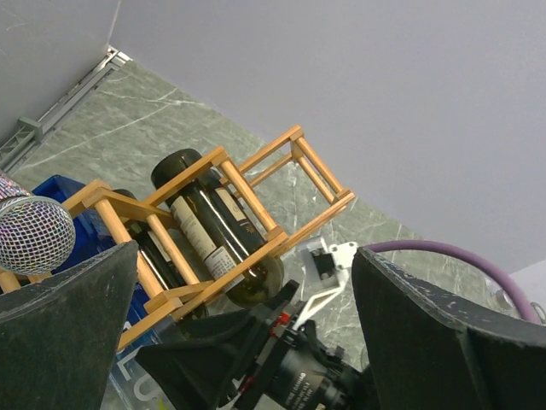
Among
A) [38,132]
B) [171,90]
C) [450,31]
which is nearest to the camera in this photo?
[38,132]

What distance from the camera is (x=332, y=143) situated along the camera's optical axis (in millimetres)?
859

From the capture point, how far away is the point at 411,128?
79.8cm

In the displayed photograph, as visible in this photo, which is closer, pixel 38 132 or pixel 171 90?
pixel 38 132

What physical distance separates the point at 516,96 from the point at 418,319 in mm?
794

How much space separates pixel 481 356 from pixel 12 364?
0.295 feet

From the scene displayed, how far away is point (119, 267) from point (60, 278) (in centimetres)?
2.8

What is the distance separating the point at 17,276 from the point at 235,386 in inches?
8.33

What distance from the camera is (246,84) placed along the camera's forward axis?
79.2cm

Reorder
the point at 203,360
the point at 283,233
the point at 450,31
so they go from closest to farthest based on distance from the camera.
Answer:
1. the point at 203,360
2. the point at 283,233
3. the point at 450,31

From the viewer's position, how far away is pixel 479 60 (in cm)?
68.0

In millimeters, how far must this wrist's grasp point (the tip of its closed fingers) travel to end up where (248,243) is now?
286

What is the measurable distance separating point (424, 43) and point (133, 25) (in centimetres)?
57.0

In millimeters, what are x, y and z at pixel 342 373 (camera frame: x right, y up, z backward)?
(53, -128, -279)

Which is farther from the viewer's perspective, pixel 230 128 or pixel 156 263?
pixel 230 128

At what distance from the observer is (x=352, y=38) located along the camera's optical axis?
69.1 cm

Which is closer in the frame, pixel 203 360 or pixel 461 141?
pixel 203 360

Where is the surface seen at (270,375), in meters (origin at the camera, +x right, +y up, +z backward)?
(-0.002, -0.126, -0.271)

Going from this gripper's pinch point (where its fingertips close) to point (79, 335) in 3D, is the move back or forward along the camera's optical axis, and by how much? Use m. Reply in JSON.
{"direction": "back", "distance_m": 0.050}

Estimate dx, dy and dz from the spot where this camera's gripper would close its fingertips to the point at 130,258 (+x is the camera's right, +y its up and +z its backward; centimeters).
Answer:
(-4.3, -0.2, 1.0)

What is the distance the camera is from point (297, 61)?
73.9 centimetres

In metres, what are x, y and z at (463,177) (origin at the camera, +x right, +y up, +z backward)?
(0.438, 0.064, -0.860)

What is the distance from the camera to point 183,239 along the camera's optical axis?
17.86 inches

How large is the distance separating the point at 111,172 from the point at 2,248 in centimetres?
41.8

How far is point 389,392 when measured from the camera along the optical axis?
0.107 meters

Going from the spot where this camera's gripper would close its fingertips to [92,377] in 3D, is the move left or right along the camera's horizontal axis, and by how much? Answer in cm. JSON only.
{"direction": "left", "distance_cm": 4.3}

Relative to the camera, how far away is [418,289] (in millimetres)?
98
